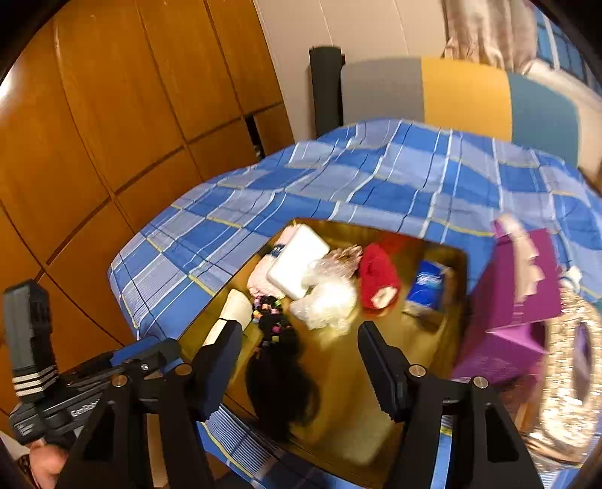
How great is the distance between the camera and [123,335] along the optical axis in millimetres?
738

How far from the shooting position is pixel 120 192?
646 millimetres

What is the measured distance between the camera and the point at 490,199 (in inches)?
15.79

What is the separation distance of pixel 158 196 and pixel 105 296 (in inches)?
18.11

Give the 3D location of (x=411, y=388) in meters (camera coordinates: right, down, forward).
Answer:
(0.041, 0.046, 0.068)

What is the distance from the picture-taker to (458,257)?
244mm

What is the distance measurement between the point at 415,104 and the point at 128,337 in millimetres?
1534

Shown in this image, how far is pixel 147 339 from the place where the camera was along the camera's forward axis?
0.198m

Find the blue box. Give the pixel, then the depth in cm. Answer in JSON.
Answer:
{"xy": [429, 286], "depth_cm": 24.1}

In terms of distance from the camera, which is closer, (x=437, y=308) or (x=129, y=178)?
(x=437, y=308)

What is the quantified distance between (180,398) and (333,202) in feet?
1.455

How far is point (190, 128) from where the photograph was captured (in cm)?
81.5

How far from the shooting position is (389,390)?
0.229ft

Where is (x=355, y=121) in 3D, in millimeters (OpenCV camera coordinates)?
(252, -636, 879)

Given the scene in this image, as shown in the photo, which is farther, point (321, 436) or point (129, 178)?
point (129, 178)

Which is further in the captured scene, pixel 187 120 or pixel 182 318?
pixel 187 120

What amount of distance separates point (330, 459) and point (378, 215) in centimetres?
38.2

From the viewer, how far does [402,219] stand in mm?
378
